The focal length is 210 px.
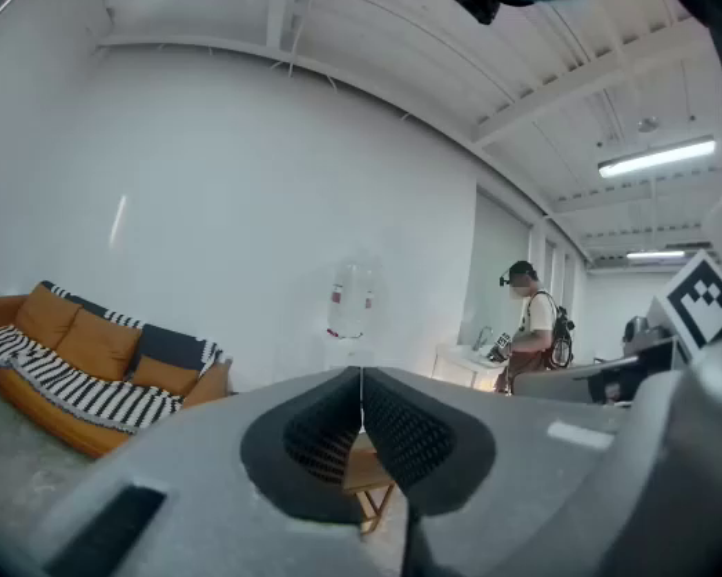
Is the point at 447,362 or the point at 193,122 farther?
the point at 447,362

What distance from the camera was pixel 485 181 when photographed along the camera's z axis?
2.028m

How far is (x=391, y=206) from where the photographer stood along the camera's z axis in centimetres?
151.6

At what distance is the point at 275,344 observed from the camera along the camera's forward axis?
1.258 metres

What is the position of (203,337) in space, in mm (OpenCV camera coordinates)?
(-954, 319, 1088)

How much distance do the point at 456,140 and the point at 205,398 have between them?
106.63 inches

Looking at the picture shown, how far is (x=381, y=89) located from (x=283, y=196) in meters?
1.234

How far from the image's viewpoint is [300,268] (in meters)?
1.294

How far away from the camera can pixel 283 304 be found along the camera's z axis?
126.7 cm

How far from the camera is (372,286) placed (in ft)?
3.998

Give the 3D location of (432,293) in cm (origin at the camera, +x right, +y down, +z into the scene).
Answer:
(60.4, 4.7, 170.5)

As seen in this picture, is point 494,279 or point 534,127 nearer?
point 534,127

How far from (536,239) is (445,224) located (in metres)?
2.291

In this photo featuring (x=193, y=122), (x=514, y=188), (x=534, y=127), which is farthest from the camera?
(x=514, y=188)

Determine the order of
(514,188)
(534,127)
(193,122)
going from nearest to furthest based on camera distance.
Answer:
(193,122) → (534,127) → (514,188)

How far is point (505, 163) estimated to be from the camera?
1.871 m

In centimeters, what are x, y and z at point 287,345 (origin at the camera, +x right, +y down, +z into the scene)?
(-46.8, 37.5, 128.8)

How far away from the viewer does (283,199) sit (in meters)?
1.222

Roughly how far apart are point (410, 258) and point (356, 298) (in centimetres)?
66.2

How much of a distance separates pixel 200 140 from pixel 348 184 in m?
1.088

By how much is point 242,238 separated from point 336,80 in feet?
5.084

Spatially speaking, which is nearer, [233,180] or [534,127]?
[233,180]

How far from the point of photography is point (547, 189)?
7.138ft
